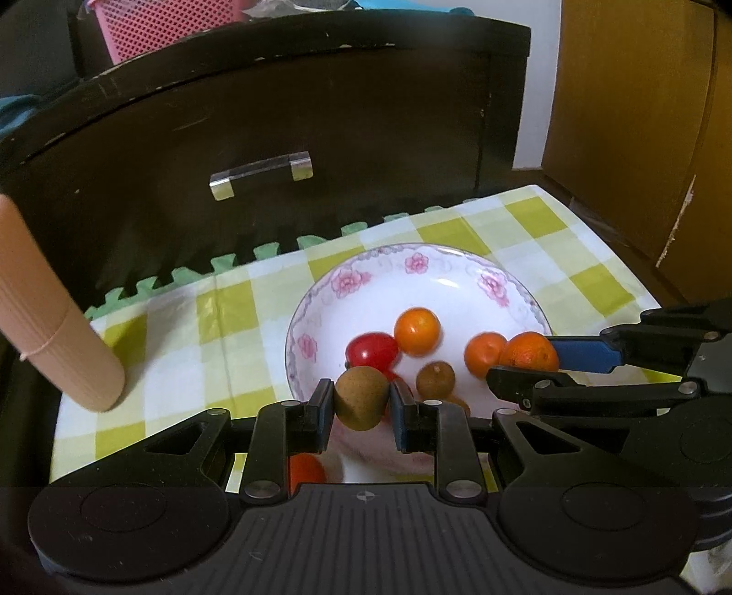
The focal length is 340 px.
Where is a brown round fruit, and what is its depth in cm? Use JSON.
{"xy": [435, 379], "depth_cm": 20.6}
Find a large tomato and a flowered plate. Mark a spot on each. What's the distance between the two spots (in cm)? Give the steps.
Large tomato: at (374, 350), depth ~ 22.0 cm
Flowered plate: at (364, 294), depth ~ 27.2 cm
Difference in the image plane ~ 3.9 cm
Depth difference = 27.2 - 22.0 = 5.2 cm
Straight-line distance = sqrt(difference in the image plane**2 + depth difference**2) = sqrt(3.9**2 + 5.2**2) = 6.5 cm
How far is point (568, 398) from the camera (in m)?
0.105
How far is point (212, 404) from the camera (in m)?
0.230
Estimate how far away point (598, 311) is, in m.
0.261
